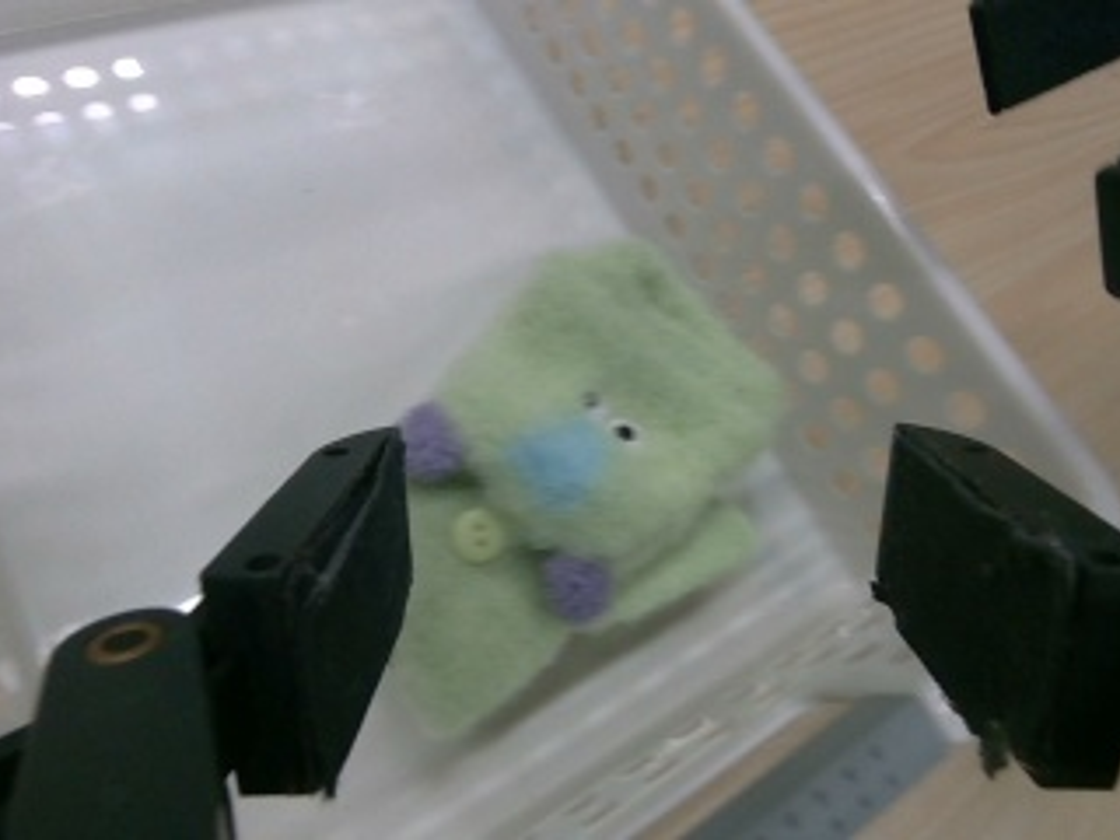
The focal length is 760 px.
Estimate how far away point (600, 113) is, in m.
0.238
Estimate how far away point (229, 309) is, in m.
0.209
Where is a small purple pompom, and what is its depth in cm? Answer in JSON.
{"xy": [579, 586], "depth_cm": 15.6}
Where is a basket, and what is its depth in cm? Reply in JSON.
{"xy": [208, 204], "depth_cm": 22.0}
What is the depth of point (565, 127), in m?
0.256
